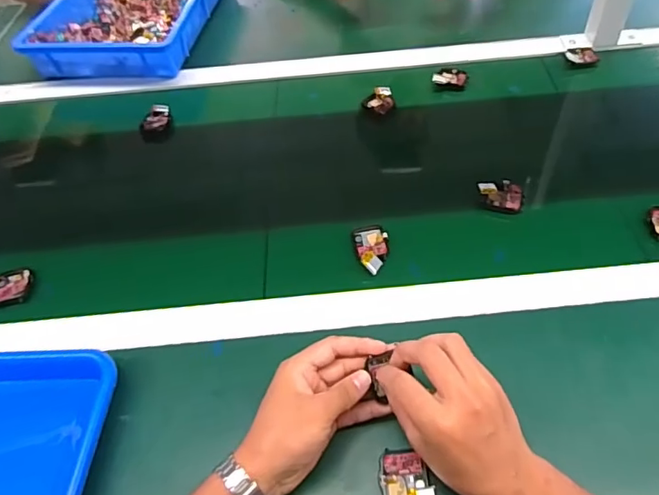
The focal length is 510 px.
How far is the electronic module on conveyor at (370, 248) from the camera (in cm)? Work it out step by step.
Edge pixels: (372, 226), (372, 276)
True span ≈ 5.6 cm
Span in the image = 276 − 226 = 50 px
Distance from the camera = focal length × true span / span in the image = 510 × 5.6 / 50 = 57.1 cm
